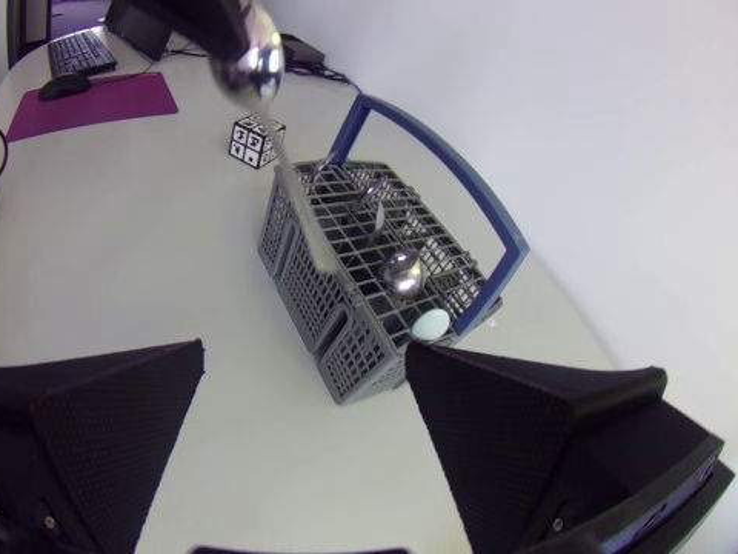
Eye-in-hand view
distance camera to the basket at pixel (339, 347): 0.294 meters
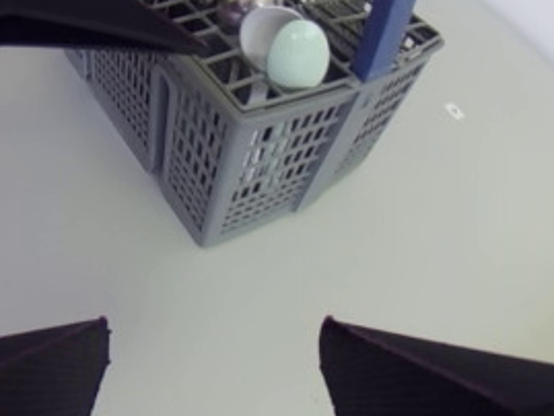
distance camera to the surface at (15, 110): 0.290 meters
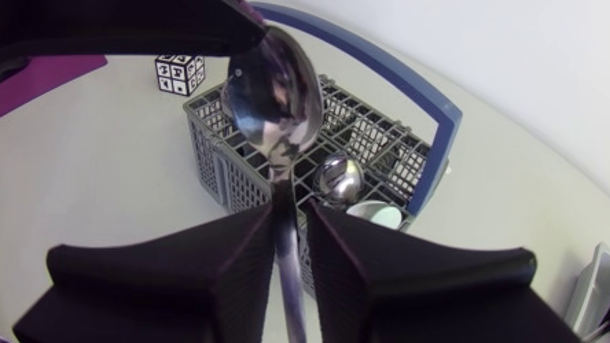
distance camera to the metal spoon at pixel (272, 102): 0.086 meters
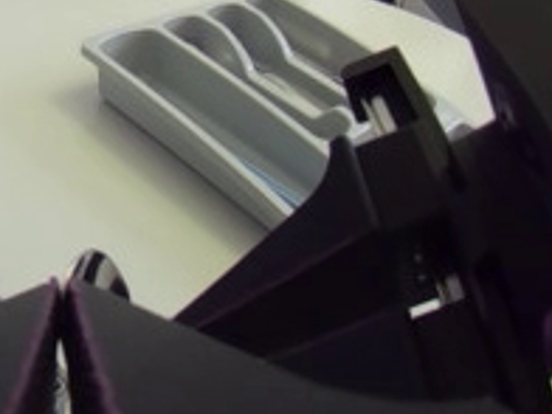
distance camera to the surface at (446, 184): 0.150 meters
